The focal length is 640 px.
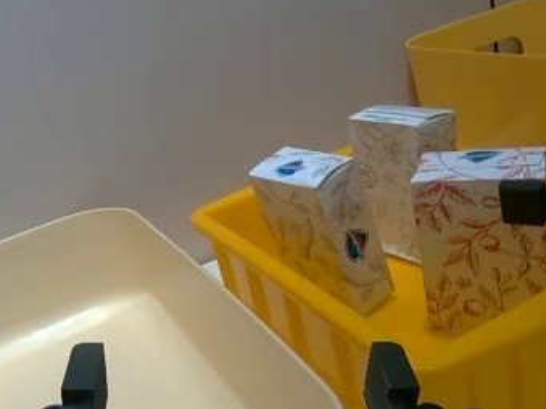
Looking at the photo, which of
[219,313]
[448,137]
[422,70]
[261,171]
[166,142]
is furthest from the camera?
[422,70]

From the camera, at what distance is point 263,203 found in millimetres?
393

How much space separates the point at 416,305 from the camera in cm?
40.0

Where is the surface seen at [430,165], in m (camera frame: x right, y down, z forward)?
(0.079, -0.019, 0.331)

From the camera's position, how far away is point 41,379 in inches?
16.22

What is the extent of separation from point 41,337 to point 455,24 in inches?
17.29

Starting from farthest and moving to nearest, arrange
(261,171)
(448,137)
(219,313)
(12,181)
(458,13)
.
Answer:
(458,13) > (12,181) > (448,137) > (261,171) > (219,313)

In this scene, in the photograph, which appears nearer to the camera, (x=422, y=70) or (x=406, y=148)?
(x=406, y=148)

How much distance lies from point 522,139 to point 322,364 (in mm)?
245

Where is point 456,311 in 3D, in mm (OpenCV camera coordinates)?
(99, 58, 349)

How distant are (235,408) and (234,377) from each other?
0.018 meters

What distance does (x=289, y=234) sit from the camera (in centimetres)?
39.0

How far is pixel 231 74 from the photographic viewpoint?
1.642ft

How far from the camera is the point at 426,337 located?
36.9cm

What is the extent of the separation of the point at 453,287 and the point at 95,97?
0.913 feet

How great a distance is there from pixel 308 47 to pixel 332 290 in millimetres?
225

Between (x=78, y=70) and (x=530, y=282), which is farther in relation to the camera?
(x=78, y=70)

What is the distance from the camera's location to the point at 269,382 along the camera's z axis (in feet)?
0.918

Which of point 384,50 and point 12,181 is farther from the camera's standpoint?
point 384,50

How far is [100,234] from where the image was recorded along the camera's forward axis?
46.2 cm

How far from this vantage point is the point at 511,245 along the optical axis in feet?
1.041

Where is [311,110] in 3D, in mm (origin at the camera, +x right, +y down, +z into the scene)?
(31, -78, 543)

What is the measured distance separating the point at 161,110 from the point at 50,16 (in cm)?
10.3
